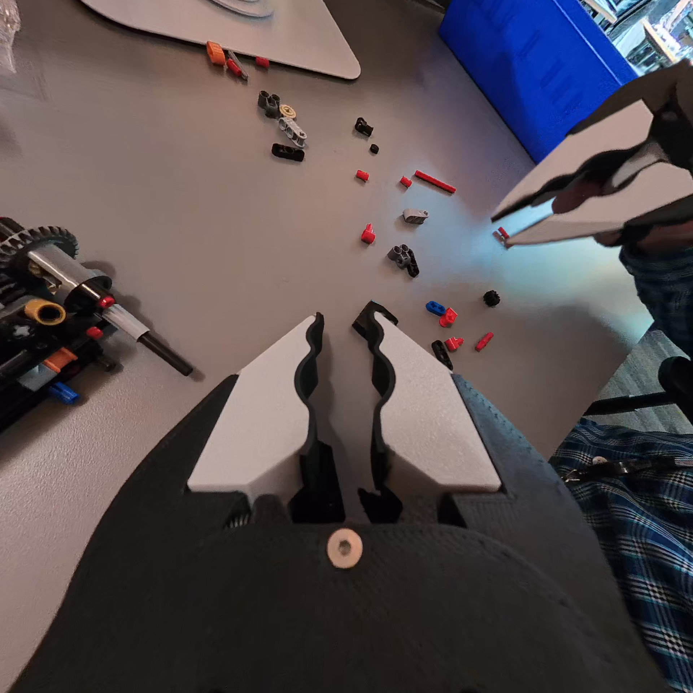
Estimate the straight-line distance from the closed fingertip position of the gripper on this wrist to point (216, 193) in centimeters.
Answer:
11.1

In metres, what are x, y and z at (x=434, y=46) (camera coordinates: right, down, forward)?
(0.123, -0.422, 0.409)

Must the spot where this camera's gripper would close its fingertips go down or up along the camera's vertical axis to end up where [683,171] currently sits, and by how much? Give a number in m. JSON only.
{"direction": "up", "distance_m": 0.088}

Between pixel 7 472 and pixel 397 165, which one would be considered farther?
pixel 397 165

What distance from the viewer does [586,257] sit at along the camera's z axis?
1.240 feet

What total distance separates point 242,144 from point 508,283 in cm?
25.0

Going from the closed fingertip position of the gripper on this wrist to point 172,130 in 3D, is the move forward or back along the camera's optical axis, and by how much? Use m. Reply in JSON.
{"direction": "forward", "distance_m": 0.024}

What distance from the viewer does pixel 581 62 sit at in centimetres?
33.7

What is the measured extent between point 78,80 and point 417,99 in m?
0.315

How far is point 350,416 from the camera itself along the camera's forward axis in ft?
0.529

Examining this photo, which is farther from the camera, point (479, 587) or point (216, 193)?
point (216, 193)

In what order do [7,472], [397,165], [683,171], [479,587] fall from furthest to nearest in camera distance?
[397,165]
[683,171]
[7,472]
[479,587]

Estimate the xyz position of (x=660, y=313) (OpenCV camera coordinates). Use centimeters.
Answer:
(33.1, -3.5, 30.7)

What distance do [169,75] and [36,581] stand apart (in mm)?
270

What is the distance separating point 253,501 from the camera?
0.206 feet

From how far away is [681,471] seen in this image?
0.683ft

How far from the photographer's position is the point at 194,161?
0.175 m

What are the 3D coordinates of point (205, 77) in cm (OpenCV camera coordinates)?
(-9.8, -18.8, 20.3)

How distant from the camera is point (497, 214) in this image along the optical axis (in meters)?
0.201

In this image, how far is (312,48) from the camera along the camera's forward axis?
26.8 centimetres

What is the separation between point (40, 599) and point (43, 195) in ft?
0.529

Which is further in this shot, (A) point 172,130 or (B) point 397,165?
(B) point 397,165

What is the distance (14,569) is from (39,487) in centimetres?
2.3

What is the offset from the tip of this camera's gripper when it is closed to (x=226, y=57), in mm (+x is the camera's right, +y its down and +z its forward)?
(-90, -201, 66)

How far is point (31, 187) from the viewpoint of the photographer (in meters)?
0.133

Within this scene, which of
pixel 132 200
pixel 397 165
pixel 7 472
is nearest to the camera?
pixel 7 472

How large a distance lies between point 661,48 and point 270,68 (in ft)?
17.802
